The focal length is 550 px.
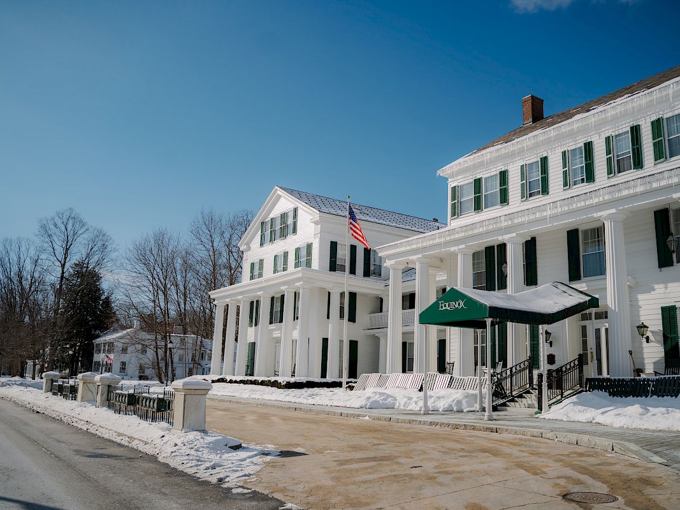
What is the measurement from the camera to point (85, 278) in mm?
49080

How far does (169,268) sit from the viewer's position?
45126 millimetres

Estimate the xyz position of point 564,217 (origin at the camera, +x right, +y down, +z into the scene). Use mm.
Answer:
(7646, -1292, 18573)

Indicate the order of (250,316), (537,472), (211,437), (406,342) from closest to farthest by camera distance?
1. (537,472)
2. (211,437)
3. (406,342)
4. (250,316)

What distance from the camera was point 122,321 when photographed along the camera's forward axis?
48.8 metres

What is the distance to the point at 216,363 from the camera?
38955mm

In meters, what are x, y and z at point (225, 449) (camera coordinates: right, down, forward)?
(-1.85, 3.15, 8.88)

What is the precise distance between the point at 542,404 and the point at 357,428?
226 inches

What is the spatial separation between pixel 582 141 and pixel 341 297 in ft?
56.1

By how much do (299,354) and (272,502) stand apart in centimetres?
2565

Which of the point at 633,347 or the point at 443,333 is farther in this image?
the point at 443,333

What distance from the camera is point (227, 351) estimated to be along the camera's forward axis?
38.6m

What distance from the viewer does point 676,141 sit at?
1787 centimetres

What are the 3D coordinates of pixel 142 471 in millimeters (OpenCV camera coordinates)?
(-2807, 3076, 7803)

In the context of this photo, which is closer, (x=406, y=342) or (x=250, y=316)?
(x=406, y=342)

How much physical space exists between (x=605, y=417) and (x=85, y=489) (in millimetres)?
11618

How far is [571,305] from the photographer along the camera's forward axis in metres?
15.7

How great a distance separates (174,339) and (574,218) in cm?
5142

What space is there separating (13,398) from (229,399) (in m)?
9.87

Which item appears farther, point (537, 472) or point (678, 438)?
point (678, 438)

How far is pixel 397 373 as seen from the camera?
923 inches

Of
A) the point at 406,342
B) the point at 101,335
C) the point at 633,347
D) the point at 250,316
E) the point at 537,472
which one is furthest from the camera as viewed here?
the point at 101,335

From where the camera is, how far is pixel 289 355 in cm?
3243
